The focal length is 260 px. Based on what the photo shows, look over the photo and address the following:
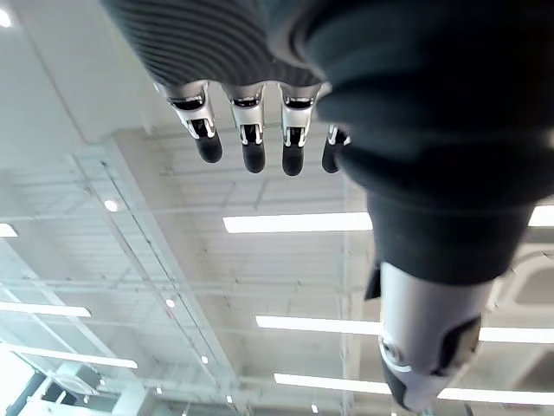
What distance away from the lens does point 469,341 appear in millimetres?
65

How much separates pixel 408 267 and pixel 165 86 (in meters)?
0.091

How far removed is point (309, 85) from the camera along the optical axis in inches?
3.59

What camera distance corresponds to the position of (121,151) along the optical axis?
1679mm

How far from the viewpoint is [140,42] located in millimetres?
65

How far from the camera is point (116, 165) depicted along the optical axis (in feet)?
5.680

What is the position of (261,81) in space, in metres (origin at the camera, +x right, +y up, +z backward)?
(-0.007, 0.042, -0.082)

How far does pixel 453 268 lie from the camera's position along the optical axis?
5.5cm

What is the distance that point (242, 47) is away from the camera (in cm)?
6.4

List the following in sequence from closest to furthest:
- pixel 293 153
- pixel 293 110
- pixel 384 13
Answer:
1. pixel 384 13
2. pixel 293 110
3. pixel 293 153

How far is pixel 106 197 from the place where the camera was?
6.733 ft

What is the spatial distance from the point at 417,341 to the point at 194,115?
134 mm

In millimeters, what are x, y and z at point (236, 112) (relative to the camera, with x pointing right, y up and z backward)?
(-26, 55, -141)

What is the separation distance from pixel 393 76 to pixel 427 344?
62 millimetres

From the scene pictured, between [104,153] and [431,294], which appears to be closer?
[431,294]

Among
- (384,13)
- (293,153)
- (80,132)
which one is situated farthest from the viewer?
(80,132)

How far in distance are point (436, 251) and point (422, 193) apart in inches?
0.54

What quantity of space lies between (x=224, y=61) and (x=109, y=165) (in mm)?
2190

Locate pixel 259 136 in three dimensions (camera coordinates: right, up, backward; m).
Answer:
(-0.016, 0.050, -0.167)

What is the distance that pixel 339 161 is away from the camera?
62 mm

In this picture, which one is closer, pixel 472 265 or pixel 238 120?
pixel 472 265

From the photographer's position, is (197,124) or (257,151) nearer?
(197,124)

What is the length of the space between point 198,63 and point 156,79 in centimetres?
2.1
